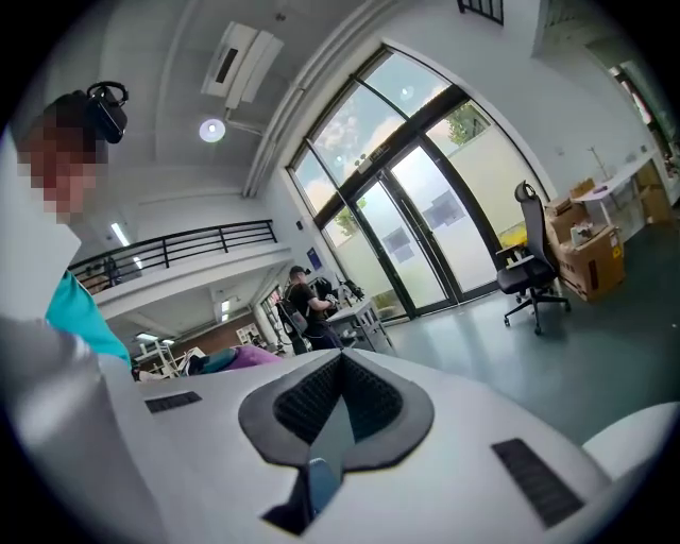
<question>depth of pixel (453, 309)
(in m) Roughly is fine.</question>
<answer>2.04 m</answer>
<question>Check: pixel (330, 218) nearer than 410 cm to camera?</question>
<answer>Yes</answer>
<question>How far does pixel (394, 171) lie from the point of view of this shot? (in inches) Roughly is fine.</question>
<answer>85 in</answer>
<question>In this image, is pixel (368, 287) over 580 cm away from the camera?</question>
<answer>No</answer>
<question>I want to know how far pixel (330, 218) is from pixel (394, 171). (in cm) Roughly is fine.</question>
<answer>147 cm</answer>
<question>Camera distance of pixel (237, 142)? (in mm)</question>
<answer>2980 mm</answer>
